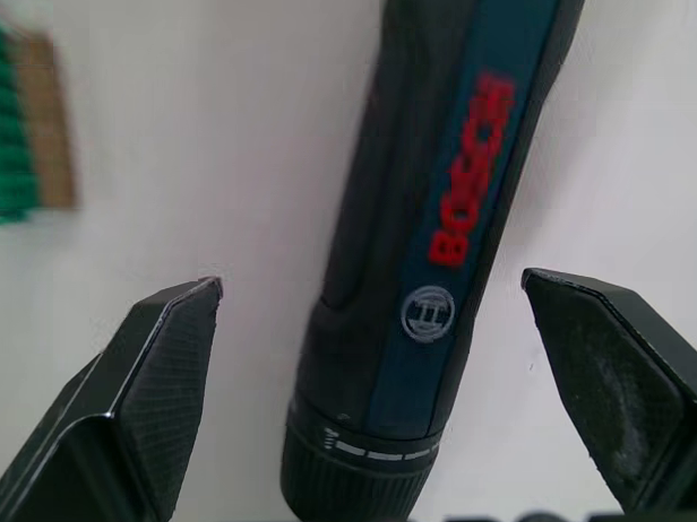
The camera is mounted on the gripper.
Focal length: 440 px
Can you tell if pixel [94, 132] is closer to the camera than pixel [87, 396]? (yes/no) no
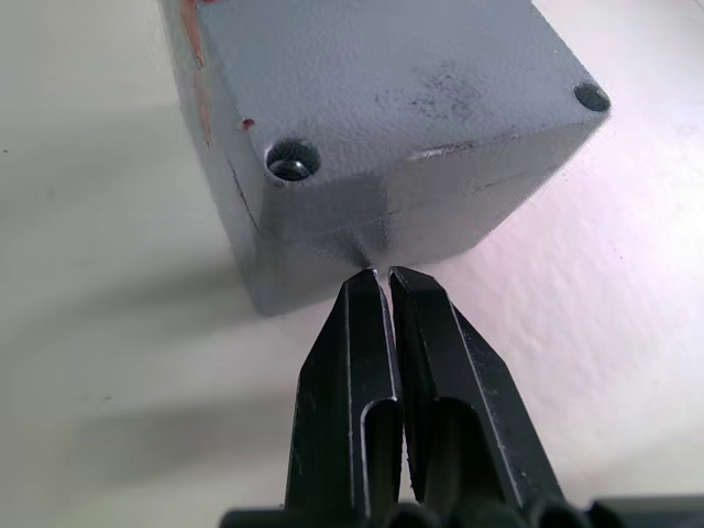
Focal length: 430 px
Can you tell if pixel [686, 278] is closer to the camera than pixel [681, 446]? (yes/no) no
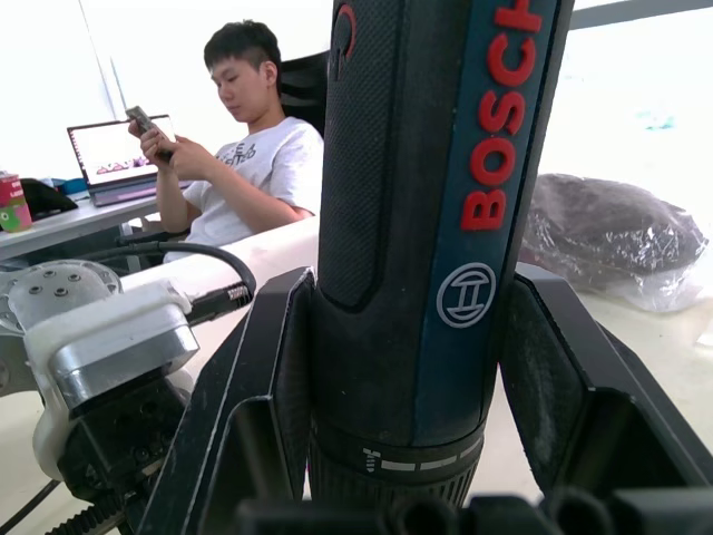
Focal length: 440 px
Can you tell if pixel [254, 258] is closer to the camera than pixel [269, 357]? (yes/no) no
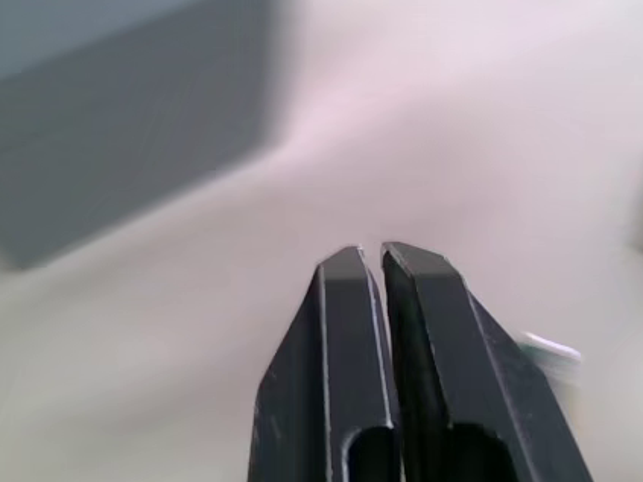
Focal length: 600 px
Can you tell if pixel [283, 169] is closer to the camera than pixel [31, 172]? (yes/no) no
